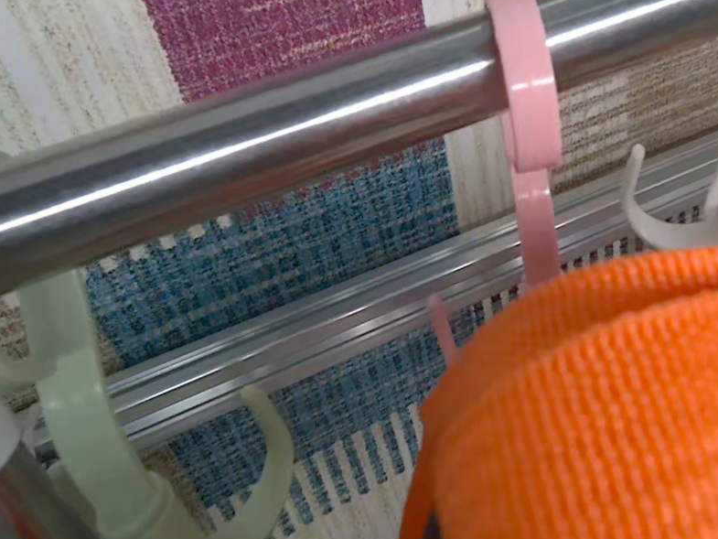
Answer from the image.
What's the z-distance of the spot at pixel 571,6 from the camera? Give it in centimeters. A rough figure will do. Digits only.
12
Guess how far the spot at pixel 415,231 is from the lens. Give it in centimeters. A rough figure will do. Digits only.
40
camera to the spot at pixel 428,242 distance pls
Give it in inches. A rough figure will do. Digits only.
16
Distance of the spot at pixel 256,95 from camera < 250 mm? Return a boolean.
True
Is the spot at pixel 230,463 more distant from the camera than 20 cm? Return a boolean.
True
